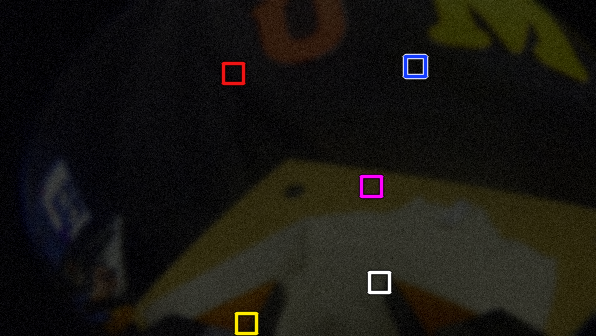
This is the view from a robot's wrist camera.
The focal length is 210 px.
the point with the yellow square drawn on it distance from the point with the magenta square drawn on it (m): 0.442
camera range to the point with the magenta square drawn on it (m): 0.466
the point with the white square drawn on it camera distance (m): 0.240
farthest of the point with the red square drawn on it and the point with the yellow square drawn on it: point with the red square drawn on it
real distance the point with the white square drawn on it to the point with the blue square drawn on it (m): 0.447
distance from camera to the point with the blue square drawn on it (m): 0.316
